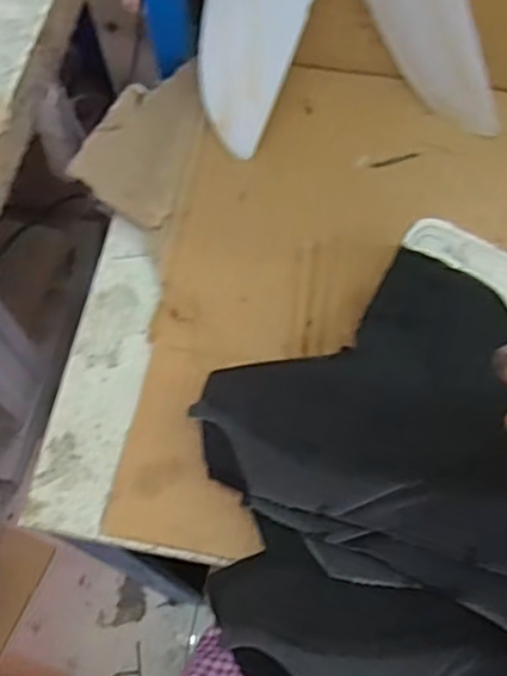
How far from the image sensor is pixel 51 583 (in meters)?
1.074

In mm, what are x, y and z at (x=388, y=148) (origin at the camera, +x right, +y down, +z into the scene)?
(102, -142, 548)

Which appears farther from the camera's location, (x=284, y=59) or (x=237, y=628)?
(x=284, y=59)

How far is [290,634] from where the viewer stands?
1.255ft

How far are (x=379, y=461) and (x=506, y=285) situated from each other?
0.140 m

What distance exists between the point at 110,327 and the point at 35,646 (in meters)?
0.772

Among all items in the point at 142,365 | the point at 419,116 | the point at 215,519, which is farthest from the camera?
the point at 419,116

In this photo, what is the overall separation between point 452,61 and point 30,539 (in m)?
0.629

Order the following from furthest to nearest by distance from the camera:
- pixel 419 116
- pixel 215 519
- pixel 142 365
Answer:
pixel 419 116
pixel 142 365
pixel 215 519

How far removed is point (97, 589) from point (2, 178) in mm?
733

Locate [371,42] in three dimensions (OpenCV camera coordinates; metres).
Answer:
(0.092, -0.226, 0.567)

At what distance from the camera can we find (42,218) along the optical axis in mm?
1293

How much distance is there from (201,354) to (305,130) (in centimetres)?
20.1

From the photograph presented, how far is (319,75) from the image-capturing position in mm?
583

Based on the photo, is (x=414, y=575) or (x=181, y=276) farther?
(x=181, y=276)

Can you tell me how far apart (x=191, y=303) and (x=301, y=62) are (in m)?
0.224

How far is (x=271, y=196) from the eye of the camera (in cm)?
53.4

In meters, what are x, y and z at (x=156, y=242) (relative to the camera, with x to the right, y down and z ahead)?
(-0.070, -0.068, 0.527)

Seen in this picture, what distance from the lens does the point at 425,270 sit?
44.5 cm

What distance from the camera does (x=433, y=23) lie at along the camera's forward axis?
0.508m

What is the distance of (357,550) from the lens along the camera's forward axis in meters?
0.374

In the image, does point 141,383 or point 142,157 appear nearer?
point 141,383

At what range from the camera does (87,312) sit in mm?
512
